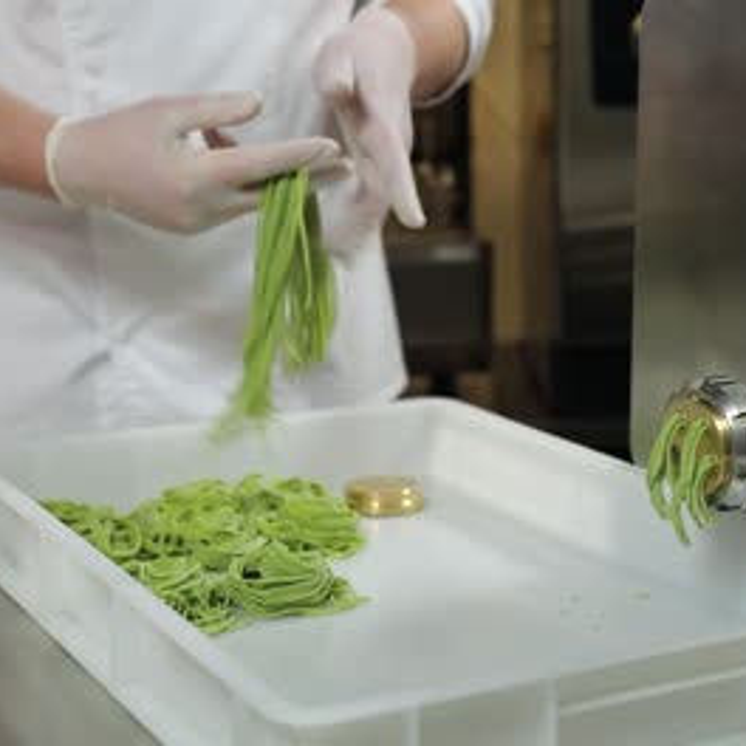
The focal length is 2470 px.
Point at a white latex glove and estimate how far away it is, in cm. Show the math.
Location: (173, 162)
Opposite edges: (46, 162), (337, 154)
Size in pixels = sqrt((337 - 46)^2 + (162 - 154)^2) = 291 px
Physical size ≈ 19.0 cm
Distance = focal length * physical size / size in pixels = 2470 * 19.0 / 291 = 161.3 cm
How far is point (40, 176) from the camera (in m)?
1.653
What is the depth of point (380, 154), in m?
1.699
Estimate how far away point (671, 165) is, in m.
1.447
